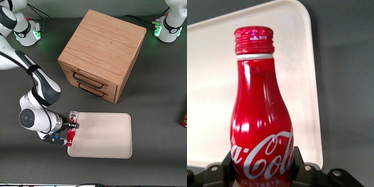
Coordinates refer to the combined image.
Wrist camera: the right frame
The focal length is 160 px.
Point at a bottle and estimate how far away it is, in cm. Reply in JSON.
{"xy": [261, 124], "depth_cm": 10.5}
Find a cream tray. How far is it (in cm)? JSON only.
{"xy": [189, 90], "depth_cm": 29.5}
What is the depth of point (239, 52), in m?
0.11
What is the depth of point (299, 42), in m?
0.22
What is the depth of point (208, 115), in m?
0.29
